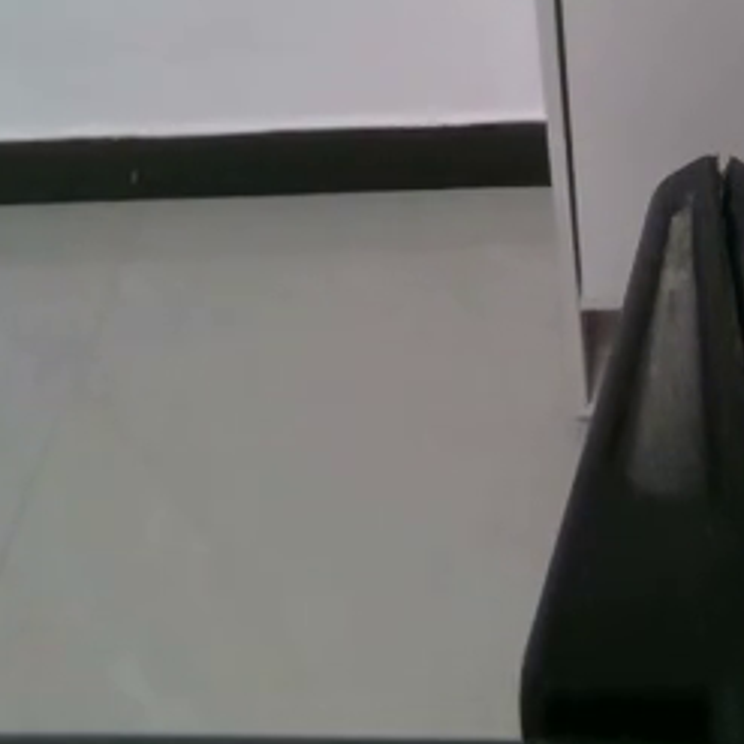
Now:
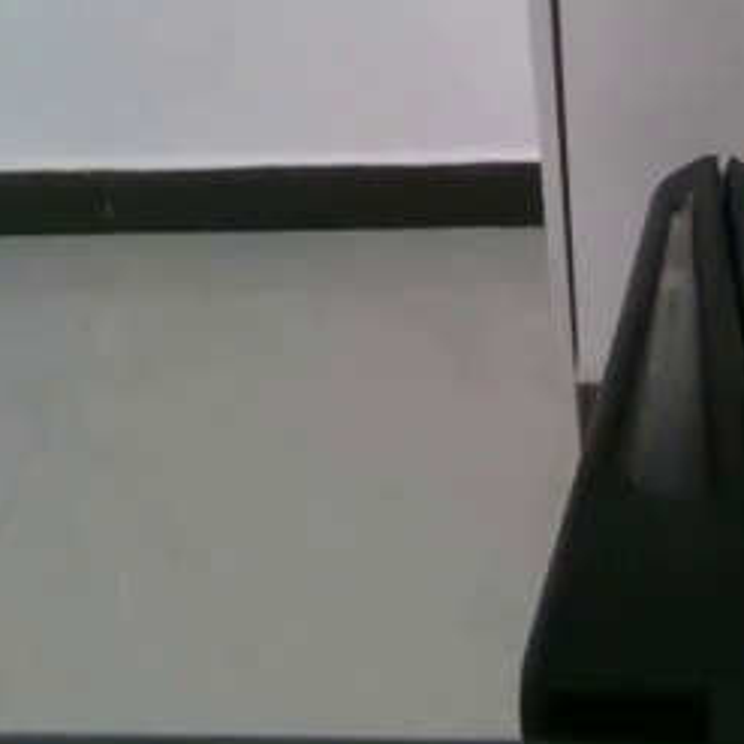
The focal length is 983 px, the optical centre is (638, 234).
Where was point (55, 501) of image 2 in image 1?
[91, 443]
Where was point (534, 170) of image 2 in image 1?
[539, 132]
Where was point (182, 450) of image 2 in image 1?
[209, 395]
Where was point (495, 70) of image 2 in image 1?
[497, 33]
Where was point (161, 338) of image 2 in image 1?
[186, 294]
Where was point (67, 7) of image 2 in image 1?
out of view
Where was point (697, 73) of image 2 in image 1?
out of view
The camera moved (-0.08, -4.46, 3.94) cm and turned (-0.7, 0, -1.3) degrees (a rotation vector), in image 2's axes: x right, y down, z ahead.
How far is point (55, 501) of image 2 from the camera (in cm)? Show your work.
In image 1: (91, 443)
Lens distortion: small
Without the rotation = (91, 443) rotated by (0.7, 0, 1.3) degrees = (88, 418)
Shift in y = 418 − 501 = -83 px
Pixels from centre = 418 − 234 = 184 px
Depth = (focal length × move down − pixels from centre × move ahead) / shift = (983 × (-4.46) − 184 × 3.94) / (-83) = (-4384.18 − 724.96) / (-83) = -5109.14 / (-83) = 61.6 cm
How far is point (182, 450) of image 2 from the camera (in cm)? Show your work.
In image 1: (209, 395)
Lens distortion: small
Without the rotation = (209, 395) rotated by (0.7, 0, 1.3) degrees = (206, 373)
Shift in y = 373 − 450 = -77 px
Pixels from centre = 373 − 234 = 139 px
Depth = (focal length × move down − pixels from centre × move ahead) / shift = (983 × (-4.46) − 139 × 3.94) / (-77) = (-4384.18 − 547.66) / (-77) = -4931.84 / (-77) = 64.0 cm
